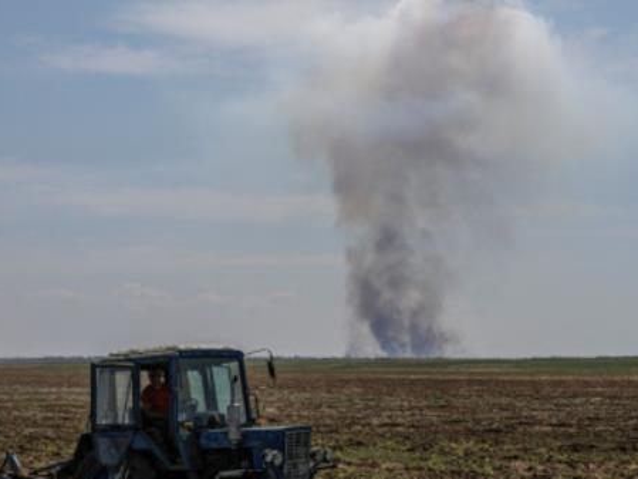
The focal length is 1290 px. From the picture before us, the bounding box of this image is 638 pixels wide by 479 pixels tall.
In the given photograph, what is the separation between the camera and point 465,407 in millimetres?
57049

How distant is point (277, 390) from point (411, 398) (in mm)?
13212

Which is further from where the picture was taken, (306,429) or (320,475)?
(320,475)

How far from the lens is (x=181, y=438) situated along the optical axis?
713 inches

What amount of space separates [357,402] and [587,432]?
73.5 ft

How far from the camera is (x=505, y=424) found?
44.5 metres

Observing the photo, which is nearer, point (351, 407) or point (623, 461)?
point (623, 461)

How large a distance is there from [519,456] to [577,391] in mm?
44190

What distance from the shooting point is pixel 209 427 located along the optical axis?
725 inches

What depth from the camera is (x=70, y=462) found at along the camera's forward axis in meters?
20.3

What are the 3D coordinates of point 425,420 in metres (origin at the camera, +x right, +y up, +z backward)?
(3.92, -6.63, -47.47)

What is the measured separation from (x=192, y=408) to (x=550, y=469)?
1287 cm

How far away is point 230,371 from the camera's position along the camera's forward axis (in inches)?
737

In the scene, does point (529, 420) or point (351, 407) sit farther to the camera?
point (351, 407)

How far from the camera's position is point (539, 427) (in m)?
42.9

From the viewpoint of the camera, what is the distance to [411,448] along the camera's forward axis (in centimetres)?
3480

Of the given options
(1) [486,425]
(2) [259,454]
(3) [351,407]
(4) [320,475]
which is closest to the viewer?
(2) [259,454]

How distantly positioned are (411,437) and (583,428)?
6.67 metres

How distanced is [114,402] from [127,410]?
1.01 feet

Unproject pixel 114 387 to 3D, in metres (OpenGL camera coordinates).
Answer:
(-2.99, -2.16, -18.93)

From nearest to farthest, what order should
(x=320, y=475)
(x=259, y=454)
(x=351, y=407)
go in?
(x=259, y=454) → (x=320, y=475) → (x=351, y=407)

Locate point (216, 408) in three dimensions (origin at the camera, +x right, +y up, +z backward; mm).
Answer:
(-1473, -2435, -18620)

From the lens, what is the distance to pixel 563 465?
29866mm
